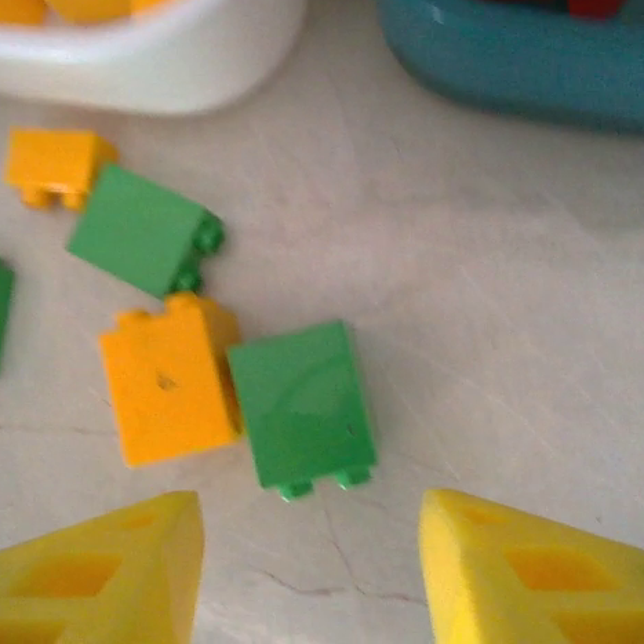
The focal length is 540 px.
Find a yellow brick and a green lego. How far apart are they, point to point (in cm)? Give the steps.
Yellow brick: pixel (174, 401), depth ≈ 14.6 cm
Green lego: pixel (297, 381), depth ≈ 14.0 cm
Difference across the image ≈ 3.4 cm
Depth difference = 14.6 − 14.0 = 0.6 cm
Total distance = √(difference across the image² + depth difference²) = √(3.4² + 0.6²) = 3.5 cm
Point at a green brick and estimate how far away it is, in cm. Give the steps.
Pixel: (144, 233)
Edges: (87, 207), (199, 261)
Size in the image = √((199 − 87)² + (261 − 207)²) = 124 px
Real size ≈ 3.9 cm
Distance = focal length × real size ÷ size in the image = 540 × 3.9 ÷ 124 = 17.0 cm
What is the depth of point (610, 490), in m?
0.154
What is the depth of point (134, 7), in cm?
16.9
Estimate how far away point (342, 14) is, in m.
0.176
